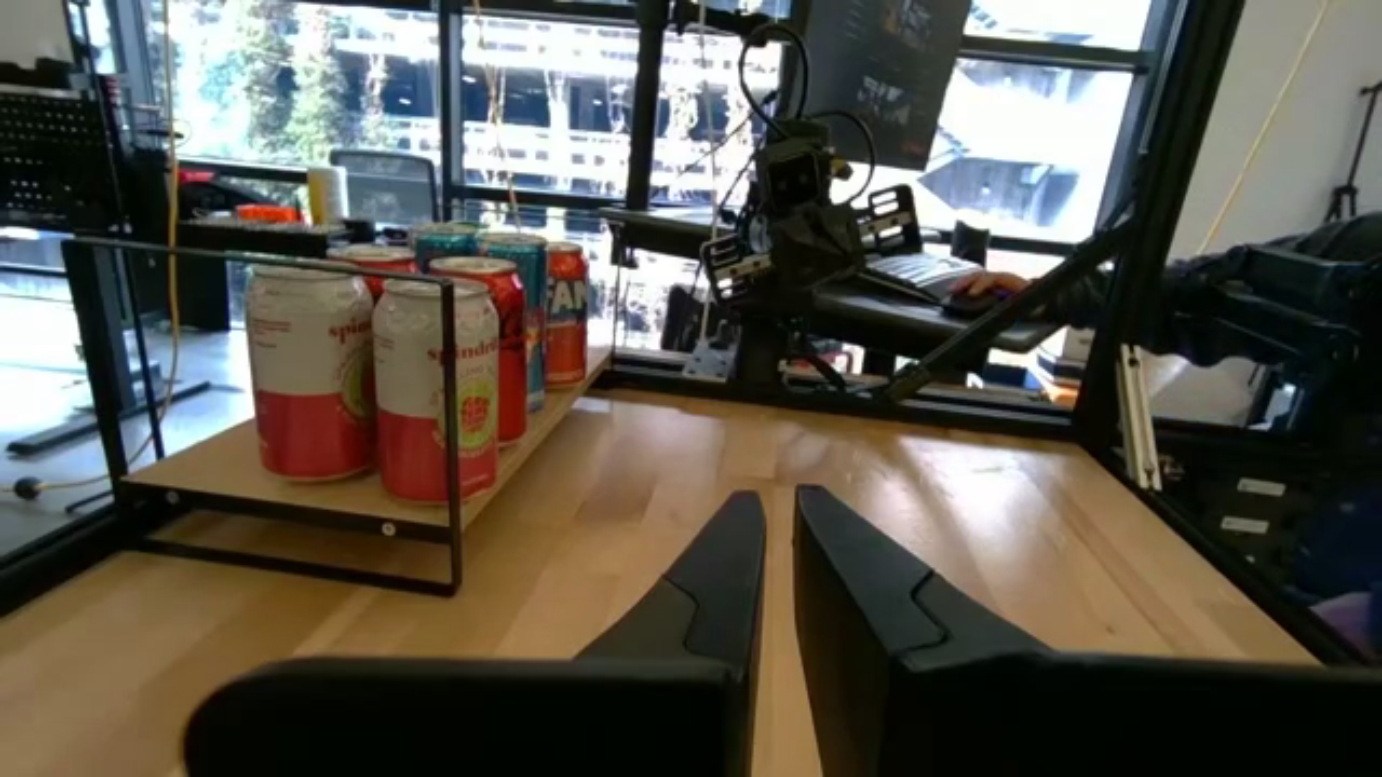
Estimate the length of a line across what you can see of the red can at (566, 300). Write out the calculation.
True size ≈ 12.1 cm
Edges: (566, 242), (566, 385)
Apparent size = 385 − 242 = 143 px
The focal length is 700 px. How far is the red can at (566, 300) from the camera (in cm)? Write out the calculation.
Depth = focal length × true size ÷ apparent size = 700 × 12.1 ÷ 143 = 59.2 cm
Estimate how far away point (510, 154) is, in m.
3.289
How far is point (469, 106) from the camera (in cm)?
322.5
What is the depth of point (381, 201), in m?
2.861
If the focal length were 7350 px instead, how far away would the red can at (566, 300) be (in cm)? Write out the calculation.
Depth = focal length × true size ÷ apparent size = 7350 × 12.1 ÷ 143 = 621.9 cm
